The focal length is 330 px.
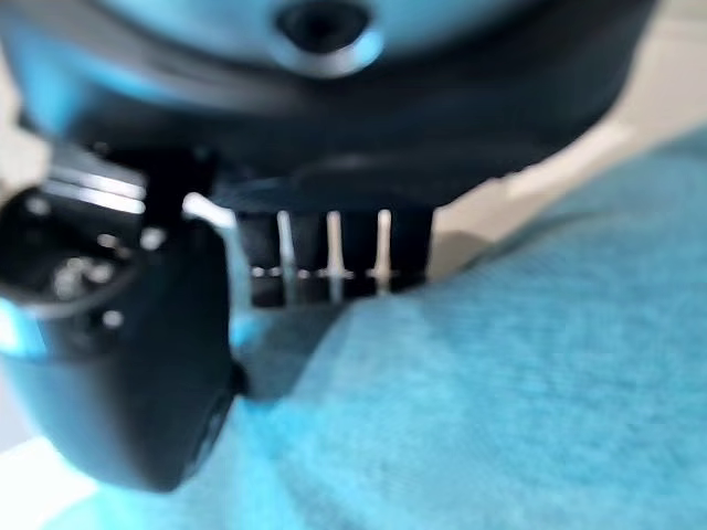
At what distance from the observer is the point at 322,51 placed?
0.04 metres

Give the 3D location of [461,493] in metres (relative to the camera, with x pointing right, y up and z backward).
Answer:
(0.026, -0.051, -0.078)

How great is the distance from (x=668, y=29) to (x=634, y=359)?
0.21 m

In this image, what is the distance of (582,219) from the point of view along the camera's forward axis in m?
0.08

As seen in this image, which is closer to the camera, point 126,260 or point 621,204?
point 126,260

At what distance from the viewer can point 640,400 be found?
69 mm

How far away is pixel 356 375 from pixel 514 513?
4.6cm

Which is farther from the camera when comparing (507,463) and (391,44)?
(507,463)

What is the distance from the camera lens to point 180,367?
0.07m

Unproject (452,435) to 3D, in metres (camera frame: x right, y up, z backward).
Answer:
(0.023, -0.038, -0.078)

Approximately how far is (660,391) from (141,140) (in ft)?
0.36

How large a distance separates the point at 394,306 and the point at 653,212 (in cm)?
6.5

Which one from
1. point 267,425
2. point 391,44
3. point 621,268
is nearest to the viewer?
point 391,44

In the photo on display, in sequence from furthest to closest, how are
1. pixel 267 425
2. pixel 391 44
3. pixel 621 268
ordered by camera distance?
1. pixel 267 425
2. pixel 621 268
3. pixel 391 44

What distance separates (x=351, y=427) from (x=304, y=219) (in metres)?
0.06

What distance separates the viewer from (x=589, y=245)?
0.247 feet

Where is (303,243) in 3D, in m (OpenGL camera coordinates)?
(-0.017, 0.011, -0.112)

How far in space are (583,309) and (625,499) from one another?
0.04m

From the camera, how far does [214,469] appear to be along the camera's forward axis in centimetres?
9.3

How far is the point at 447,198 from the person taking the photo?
78 mm

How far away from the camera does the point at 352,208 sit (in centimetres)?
8.4

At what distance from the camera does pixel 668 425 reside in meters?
0.07

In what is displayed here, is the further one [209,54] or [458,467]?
[458,467]
